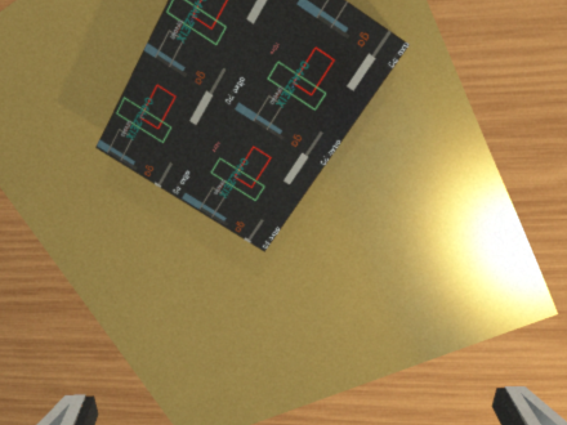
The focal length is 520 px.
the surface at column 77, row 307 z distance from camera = 37.2 cm.
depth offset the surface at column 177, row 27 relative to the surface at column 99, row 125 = -5.7 cm.
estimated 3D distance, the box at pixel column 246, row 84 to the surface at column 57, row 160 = 14.5 cm.
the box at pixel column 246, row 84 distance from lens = 27.4 cm.
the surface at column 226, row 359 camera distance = 37.6 cm.
